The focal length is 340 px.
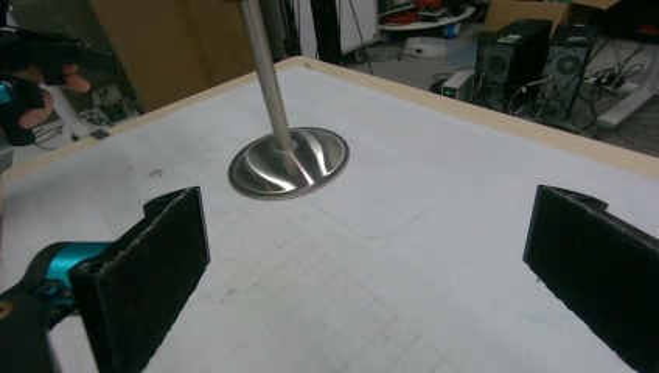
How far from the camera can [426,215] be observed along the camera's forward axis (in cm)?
30.6

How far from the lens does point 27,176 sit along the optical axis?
480 millimetres

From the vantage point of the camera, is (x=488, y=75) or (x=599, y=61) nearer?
(x=488, y=75)

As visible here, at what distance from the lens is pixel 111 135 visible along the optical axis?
23.17 inches

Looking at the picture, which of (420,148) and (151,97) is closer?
(420,148)

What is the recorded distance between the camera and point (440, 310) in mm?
233

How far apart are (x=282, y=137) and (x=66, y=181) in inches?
12.31

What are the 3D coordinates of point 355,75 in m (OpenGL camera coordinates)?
(0.047, 0.202, -0.618)

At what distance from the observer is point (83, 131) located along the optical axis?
191.7 centimetres

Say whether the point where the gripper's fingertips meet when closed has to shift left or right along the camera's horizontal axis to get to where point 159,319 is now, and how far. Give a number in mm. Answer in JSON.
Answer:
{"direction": "left", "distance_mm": 44}

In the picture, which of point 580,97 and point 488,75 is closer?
point 488,75

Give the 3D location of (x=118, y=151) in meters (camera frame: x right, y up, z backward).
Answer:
(-0.312, 0.051, -0.498)

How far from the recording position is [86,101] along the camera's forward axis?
207.7cm

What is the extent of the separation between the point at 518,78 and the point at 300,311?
1.65 metres

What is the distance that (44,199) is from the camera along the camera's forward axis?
425 mm

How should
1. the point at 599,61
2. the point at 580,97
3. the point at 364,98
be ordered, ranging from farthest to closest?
1. the point at 599,61
2. the point at 580,97
3. the point at 364,98

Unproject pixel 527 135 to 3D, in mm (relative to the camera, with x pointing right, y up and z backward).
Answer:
(225, 57, -381)

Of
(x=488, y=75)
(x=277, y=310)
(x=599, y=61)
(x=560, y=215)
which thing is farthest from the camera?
(x=599, y=61)

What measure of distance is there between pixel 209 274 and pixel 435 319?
0.19 meters

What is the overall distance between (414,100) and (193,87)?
1660 mm

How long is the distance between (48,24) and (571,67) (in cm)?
268.7

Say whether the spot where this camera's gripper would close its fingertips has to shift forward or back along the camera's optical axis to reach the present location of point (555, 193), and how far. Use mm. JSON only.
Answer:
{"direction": "back", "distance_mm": 34}

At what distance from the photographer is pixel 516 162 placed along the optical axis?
347 millimetres

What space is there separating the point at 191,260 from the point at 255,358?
6.87 inches

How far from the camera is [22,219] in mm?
397

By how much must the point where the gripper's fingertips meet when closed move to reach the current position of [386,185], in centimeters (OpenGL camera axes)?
(5.0, 0.7, -23.5)

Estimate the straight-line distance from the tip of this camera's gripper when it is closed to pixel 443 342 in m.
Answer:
0.15
